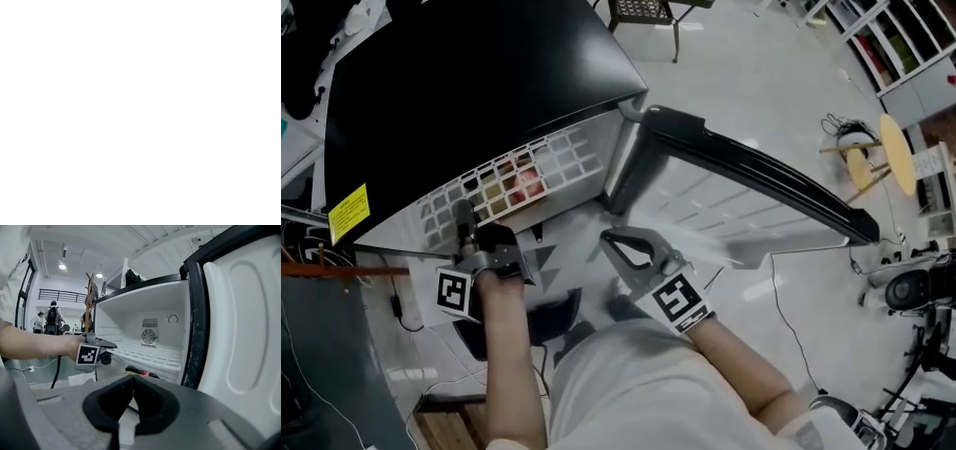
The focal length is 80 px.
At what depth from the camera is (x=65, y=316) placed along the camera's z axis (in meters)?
4.159

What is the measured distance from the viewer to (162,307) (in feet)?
1.093

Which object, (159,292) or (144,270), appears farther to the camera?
(144,270)

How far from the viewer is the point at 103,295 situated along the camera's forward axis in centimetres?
111.6

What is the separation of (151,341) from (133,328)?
13.9cm

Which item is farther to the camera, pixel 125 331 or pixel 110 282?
pixel 110 282

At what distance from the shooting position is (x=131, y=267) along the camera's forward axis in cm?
174.5

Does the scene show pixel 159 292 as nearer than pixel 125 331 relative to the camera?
Yes

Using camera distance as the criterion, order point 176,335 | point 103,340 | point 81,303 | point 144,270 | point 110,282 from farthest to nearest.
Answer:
point 81,303, point 144,270, point 110,282, point 176,335, point 103,340

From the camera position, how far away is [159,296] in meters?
0.229

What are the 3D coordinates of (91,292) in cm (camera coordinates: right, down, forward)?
(-49.0, -45.5, 63.3)

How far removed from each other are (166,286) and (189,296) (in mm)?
66

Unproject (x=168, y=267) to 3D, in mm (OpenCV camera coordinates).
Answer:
(839, -1980, 1739)

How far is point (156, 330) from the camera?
1.329ft

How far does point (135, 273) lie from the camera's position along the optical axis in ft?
2.711

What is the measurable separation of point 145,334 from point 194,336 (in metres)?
0.337

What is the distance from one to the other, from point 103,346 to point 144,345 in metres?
0.243

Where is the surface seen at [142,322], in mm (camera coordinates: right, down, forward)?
(14, -83, 441)

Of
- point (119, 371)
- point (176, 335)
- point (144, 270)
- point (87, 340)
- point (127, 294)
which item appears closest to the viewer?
point (87, 340)

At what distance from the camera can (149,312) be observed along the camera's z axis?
0.415 m

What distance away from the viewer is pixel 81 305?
4.620 meters

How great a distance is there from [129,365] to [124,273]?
3.123ft

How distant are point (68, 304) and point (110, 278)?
5.663m
